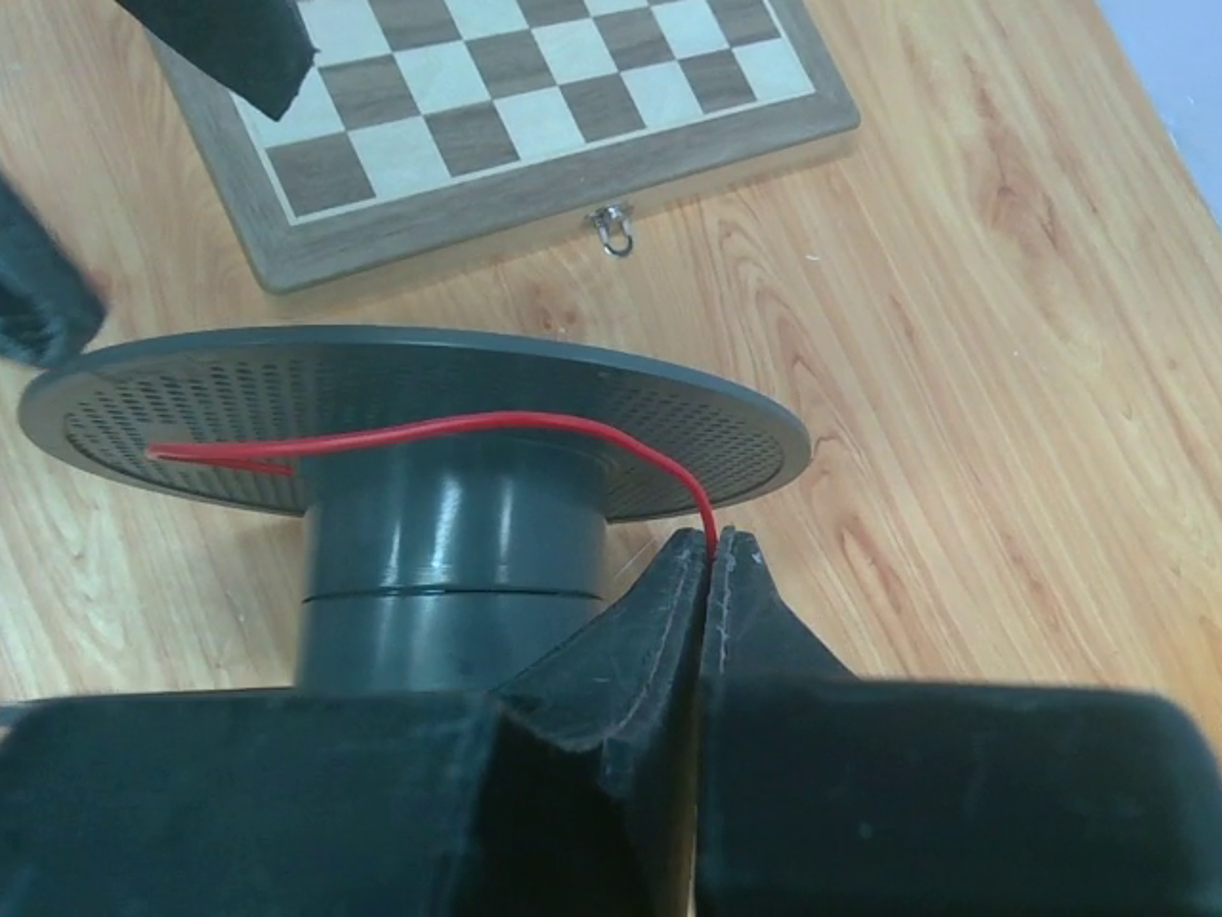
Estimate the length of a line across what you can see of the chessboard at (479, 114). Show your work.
Real size ~ 28.6 cm
Endpoints: (205, 160), (829, 56)
Size in pixels = sqrt((829 - 205)**2 + (160 - 56)**2) = 633 px
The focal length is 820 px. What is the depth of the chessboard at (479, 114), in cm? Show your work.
Distance = focal length * real size / size in pixels = 820 * 28.6 / 633 = 37.0 cm
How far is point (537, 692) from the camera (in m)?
0.077
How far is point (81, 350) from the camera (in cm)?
9.1
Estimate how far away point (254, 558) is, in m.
0.300
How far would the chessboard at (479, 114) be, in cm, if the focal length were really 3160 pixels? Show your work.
Distance = focal length * real size / size in pixels = 3160 * 28.6 / 633 = 142.8 cm
